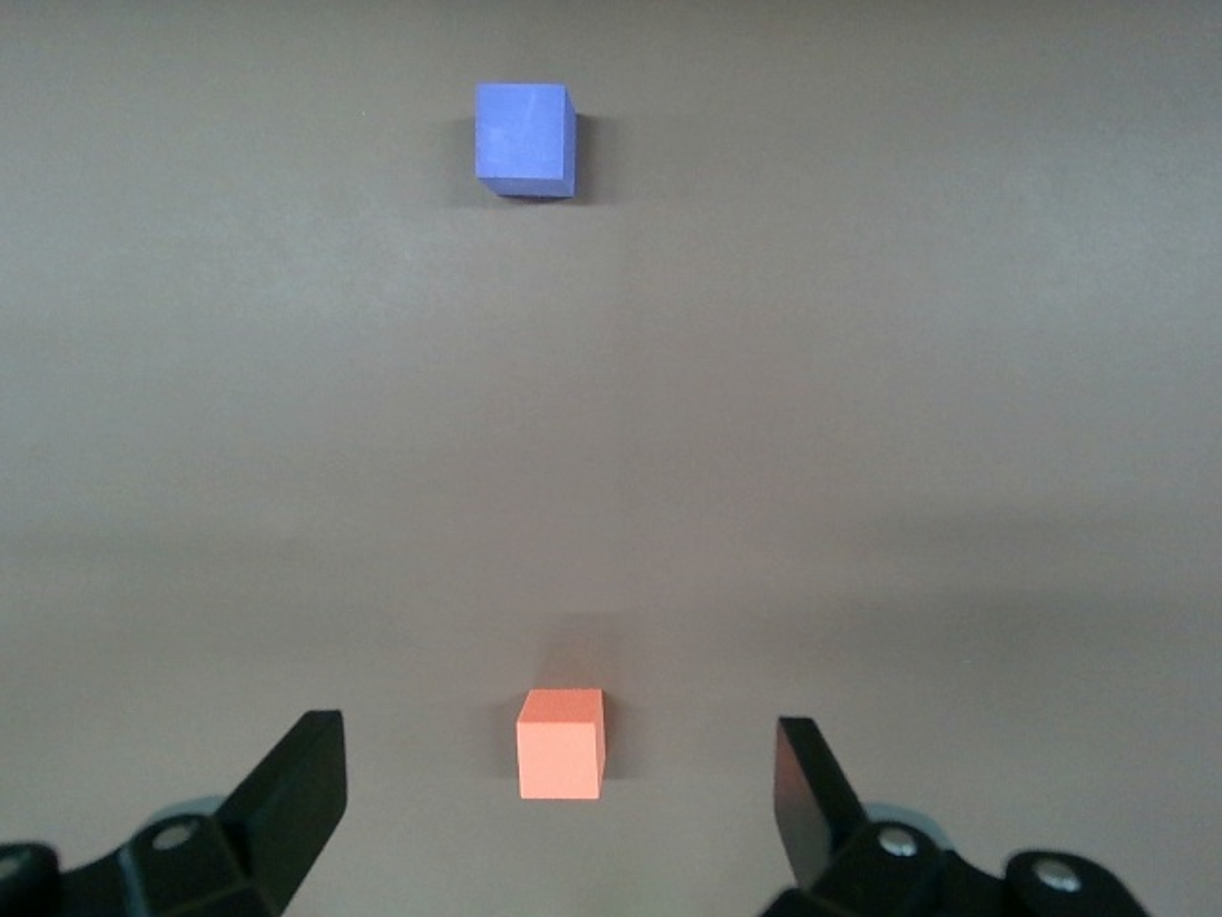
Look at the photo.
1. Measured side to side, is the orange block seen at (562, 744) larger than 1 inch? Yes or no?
yes
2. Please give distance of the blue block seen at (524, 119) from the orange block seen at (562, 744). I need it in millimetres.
441 millimetres
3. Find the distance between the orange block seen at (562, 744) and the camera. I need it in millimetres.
551 millimetres
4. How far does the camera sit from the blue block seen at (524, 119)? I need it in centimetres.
48.1 centimetres
